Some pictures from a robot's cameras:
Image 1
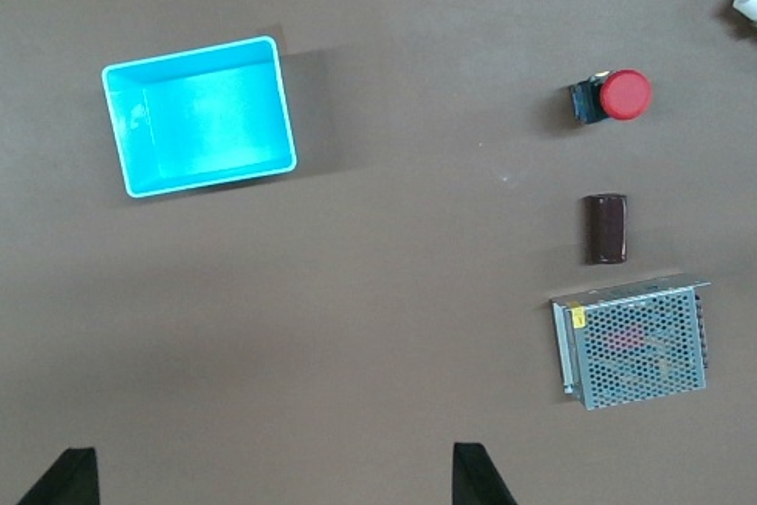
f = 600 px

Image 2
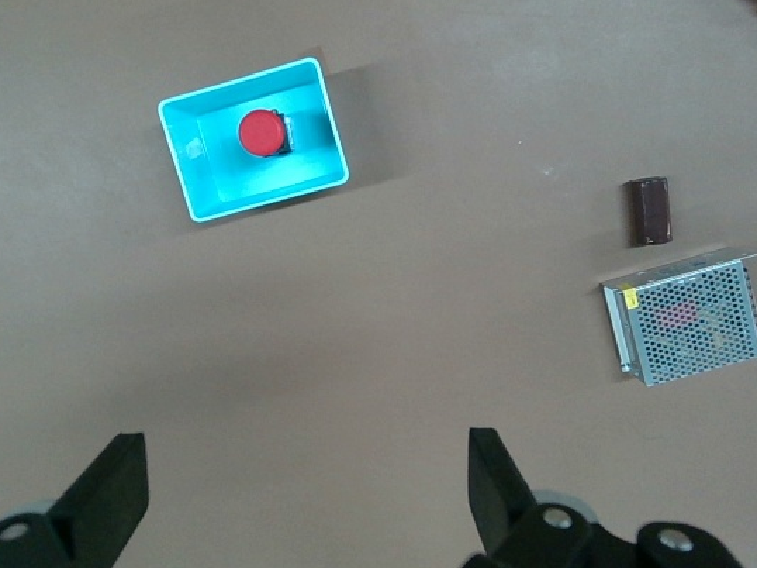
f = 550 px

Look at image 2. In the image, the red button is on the left.
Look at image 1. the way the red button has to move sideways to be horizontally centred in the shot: left.
